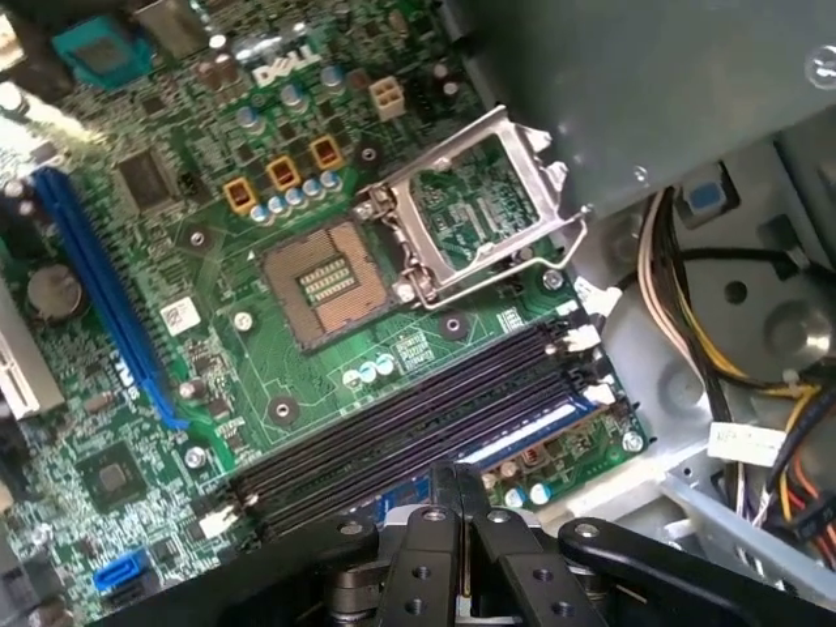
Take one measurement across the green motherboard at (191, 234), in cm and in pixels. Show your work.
Real span ≈ 16.6 cm
Opposite edges: (81, 84), (332, 424)
Apparent span = √((332 - 81)² + (424 - 84)²) = 423 px
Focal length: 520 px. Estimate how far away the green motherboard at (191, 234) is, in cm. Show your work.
Distance = focal length · real span / apparent span = 520 · 16.6 / 423 = 20.4 cm
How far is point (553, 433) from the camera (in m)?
0.17
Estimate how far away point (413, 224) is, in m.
0.20
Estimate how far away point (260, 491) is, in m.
0.20
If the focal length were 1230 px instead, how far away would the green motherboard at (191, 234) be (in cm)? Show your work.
Distance = focal length · real span / apparent span = 1230 · 16.6 / 423 = 48.3 cm
